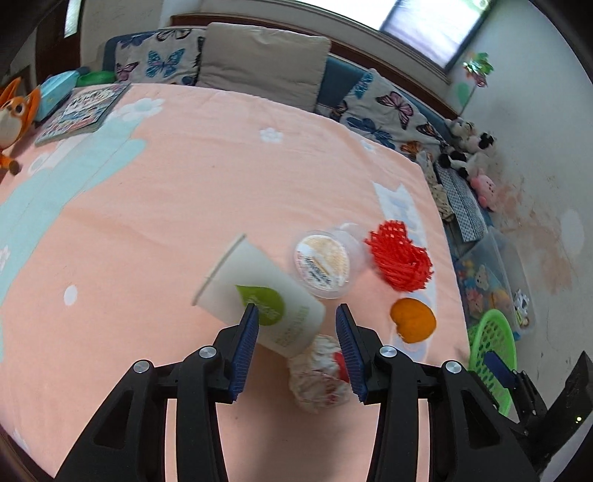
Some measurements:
Which is closest to the camera between the spot at column 435, row 135 and the spot at column 146, row 112?
=> Should be the spot at column 146, row 112.
Which is nearer in depth, the spot at column 162, row 259 or the spot at column 276, row 139?
=> The closer one is the spot at column 162, row 259.
What's the camera depth reading for the spot at column 410, row 202 (mm)?
=> Close to 373 millimetres.
Compare the spot at column 381, row 398 with the spot at column 179, row 194: which one is closer to the camera?
=> Looks like the spot at column 381, row 398.
Give an estimate of the distance between the spot at column 381, row 398 and the spot at column 276, row 139. I need it in mm.
=> That's roughly 359 millimetres.
